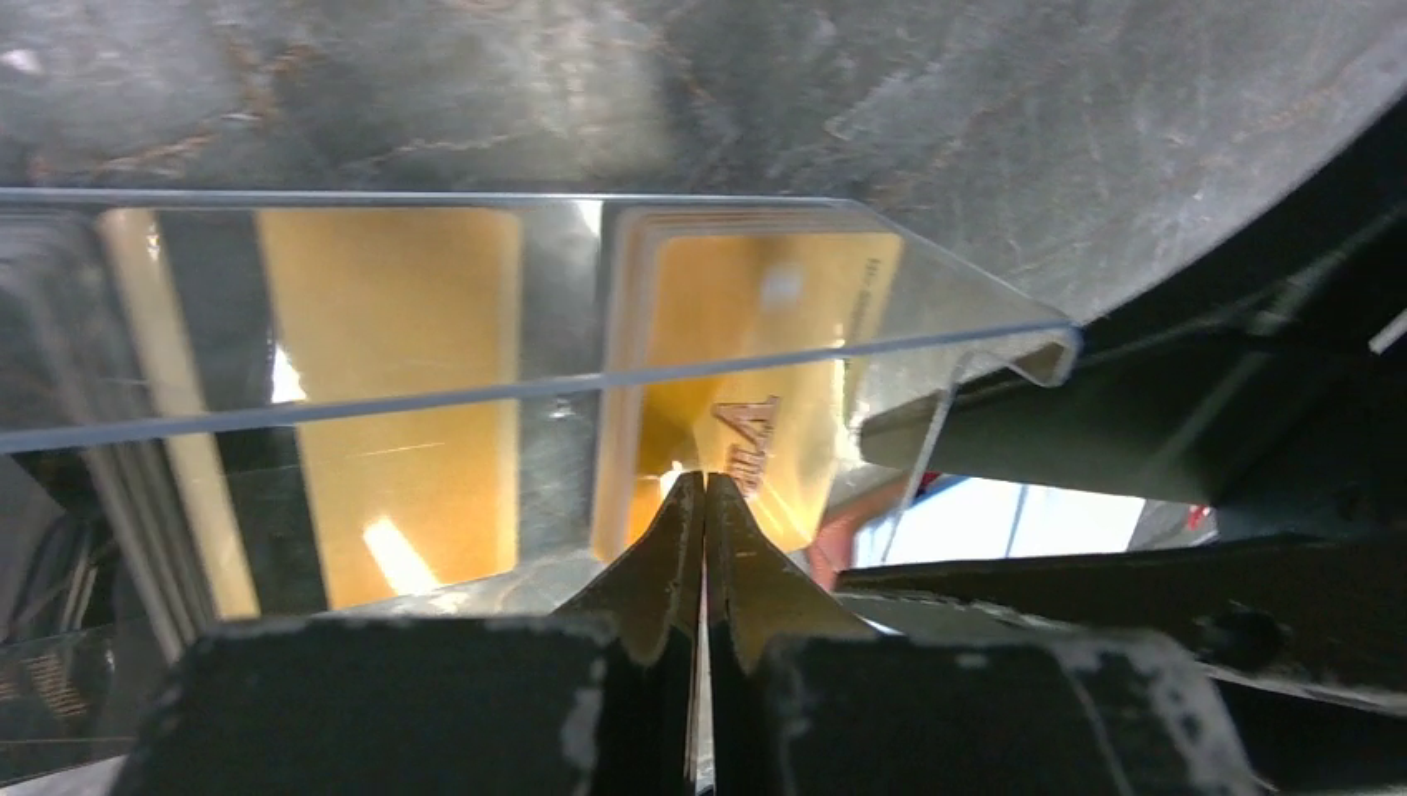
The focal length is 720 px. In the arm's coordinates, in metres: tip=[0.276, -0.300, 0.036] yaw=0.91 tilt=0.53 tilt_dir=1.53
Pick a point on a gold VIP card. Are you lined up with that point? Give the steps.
Gold VIP card: at (745, 282)
Where the gripper would land: (687, 464)
Error right in the picture ≈ 0.017 m
Error up in the picture ≈ 0.037 m
Picture right, in the arm's axes = (cos(yaw), sin(yaw)) = (cos(0.91), sin(0.91)) = (0.614, 0.790)
Picture up, in the arm's axes = (-sin(yaw), cos(yaw)) = (-0.790, 0.614)
Move = error right * picture right + error up * picture up = 0.017 * (0.614, 0.790) + 0.037 * (-0.790, 0.614) = (-0.019, 0.036) m
Goal = tip + move = (0.276, -0.300) + (-0.019, 0.036) = (0.257, -0.264) m
Distance to move = sqrt((-0.019)^2 + 0.036^2) = 0.041 m
Lined up (within 0.02 m)? 0.041 >= 0.02, so no
